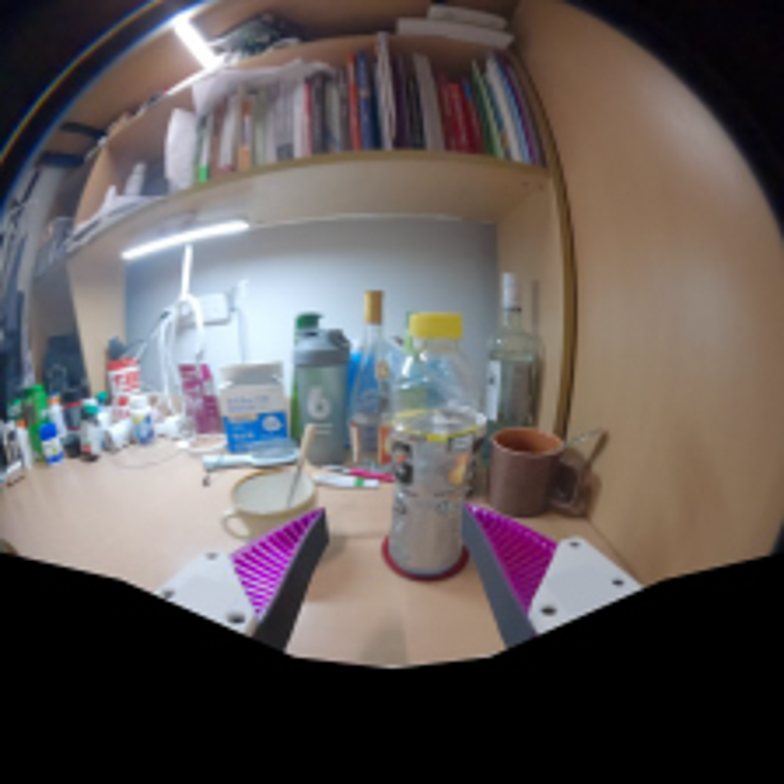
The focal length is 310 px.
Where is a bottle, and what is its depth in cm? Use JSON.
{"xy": [432, 449], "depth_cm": 21.2}
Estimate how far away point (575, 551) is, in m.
0.08
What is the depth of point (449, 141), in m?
0.35
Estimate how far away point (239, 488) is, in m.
0.30
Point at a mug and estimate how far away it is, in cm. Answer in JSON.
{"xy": [526, 470], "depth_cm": 32.4}
